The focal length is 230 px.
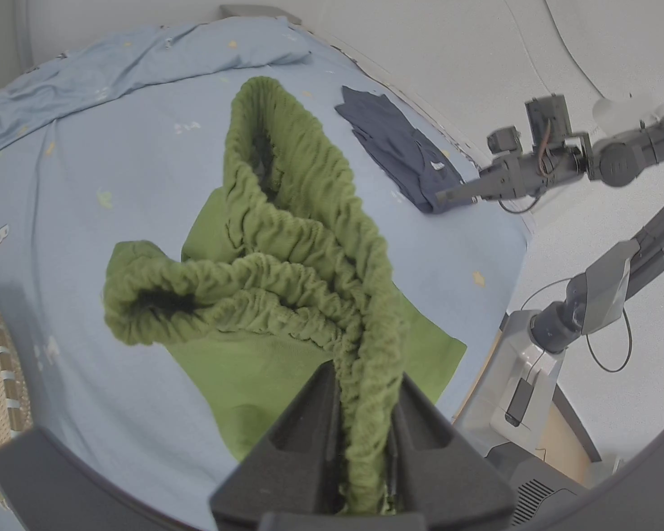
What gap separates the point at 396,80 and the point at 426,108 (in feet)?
0.58

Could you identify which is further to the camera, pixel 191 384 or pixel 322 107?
pixel 322 107

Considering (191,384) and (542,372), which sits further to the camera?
(542,372)

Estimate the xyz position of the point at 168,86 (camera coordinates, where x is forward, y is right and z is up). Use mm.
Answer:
(405, -410, 411)

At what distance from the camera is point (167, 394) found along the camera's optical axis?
0.698 ft

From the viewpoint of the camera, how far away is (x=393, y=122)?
583mm

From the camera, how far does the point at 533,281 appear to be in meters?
0.50

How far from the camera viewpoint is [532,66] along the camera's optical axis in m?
0.37

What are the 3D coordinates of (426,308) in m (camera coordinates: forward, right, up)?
(0.355, 0.149, -0.072)

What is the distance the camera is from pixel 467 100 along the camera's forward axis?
0.57 m

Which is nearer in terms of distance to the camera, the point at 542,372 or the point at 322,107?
the point at 542,372

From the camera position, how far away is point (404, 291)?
35.7cm

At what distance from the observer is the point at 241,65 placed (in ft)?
1.65

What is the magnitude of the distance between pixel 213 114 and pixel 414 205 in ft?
1.52

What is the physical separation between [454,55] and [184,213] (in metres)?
0.88

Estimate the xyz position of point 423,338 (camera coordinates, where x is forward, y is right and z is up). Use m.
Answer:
(0.313, 0.128, -0.106)

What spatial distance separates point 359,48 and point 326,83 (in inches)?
16.08

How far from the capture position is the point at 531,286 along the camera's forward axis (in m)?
0.49

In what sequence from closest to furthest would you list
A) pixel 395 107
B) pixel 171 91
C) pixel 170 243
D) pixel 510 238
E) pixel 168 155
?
pixel 170 243 < pixel 168 155 < pixel 171 91 < pixel 510 238 < pixel 395 107

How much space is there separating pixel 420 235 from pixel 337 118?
1.188ft

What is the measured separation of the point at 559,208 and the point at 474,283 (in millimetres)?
477

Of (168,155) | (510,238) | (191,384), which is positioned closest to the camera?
(191,384)

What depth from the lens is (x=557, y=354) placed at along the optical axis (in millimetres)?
301
